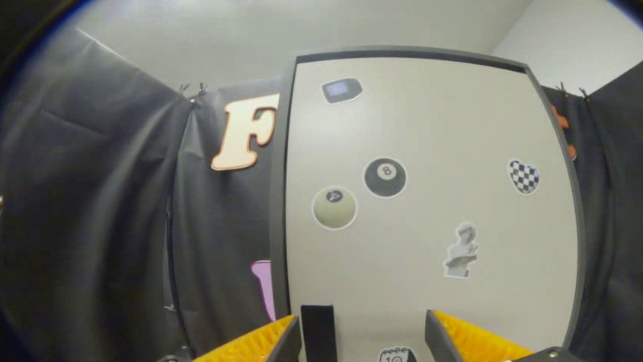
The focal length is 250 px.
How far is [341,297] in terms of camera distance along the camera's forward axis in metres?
0.20

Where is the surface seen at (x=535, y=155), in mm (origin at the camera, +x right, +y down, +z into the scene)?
(240, -46, 209)

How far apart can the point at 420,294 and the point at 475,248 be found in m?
0.07

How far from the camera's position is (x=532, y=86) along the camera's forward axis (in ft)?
0.79

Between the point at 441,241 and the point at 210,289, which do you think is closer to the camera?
the point at 441,241

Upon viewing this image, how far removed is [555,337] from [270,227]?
364 mm

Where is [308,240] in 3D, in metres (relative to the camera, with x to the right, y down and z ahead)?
(-0.013, 0.063, 0.226)

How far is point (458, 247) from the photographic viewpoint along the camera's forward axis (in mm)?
198

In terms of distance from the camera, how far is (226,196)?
27.85 inches

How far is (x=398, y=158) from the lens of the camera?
23.8 cm

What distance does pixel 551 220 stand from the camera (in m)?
0.18

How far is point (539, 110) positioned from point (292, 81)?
0.33m

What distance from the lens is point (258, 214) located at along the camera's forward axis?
0.67 meters

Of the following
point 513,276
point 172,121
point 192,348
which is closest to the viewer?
point 513,276

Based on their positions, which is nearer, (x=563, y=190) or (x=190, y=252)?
(x=563, y=190)

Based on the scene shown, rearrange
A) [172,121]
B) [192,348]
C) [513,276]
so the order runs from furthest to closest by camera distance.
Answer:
[172,121], [192,348], [513,276]

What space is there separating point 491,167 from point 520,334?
8.51 inches

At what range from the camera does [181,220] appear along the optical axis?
0.70 meters

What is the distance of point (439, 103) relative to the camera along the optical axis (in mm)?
252

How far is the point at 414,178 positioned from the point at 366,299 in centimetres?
13.9

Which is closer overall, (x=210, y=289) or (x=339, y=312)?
(x=339, y=312)

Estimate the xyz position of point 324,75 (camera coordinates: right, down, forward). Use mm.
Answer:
(-2, -155, 293)

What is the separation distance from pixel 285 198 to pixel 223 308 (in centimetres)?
58.4
